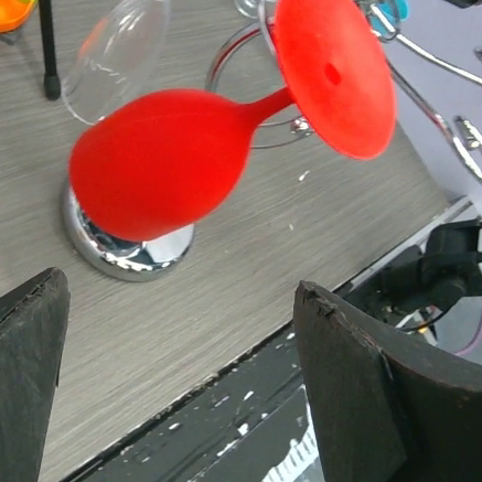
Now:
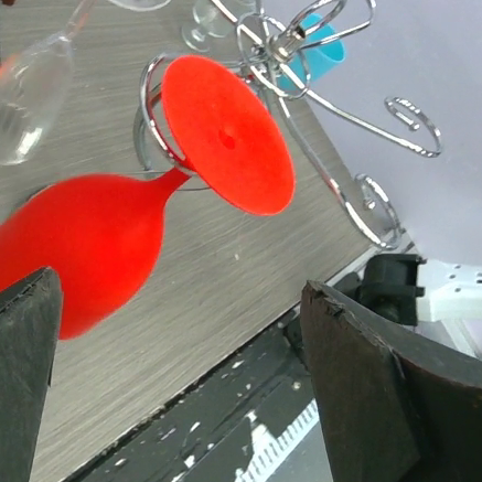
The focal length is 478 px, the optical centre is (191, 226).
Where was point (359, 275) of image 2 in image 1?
[420, 247]
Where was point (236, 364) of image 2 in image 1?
[291, 335]
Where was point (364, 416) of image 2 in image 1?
on the gripper
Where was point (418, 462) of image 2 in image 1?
on the gripper
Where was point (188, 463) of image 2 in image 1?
[241, 431]
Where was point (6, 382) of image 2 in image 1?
on the gripper
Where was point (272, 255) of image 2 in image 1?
[328, 226]
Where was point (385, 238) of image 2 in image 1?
[449, 211]
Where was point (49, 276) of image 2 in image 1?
on the gripper
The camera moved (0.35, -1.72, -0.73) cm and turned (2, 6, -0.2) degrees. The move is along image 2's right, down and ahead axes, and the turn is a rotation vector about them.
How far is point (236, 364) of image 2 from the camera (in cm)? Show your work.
Same point in image 1: (291, 335)
Lens distortion: small
Corrected for the turn = (291, 335) rotated by (-2, -6, 0.2) degrees = (240, 351)
Shift in y = 351 - 364 = -13 px
Pixels from centre = 351 - 226 = 125 px
Depth = (focal length × move down - pixels from centre × move ahead) / shift = (478 × (-1.72) - 125 × (-0.73)) / (-13) = (-822.16 - (-91.25)) / (-13) = -730.91 / (-13) = 56.2 cm
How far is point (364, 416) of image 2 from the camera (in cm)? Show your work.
Same point in image 1: it moves with the camera, so can't triangulate
Depth ≈ 9.4 cm
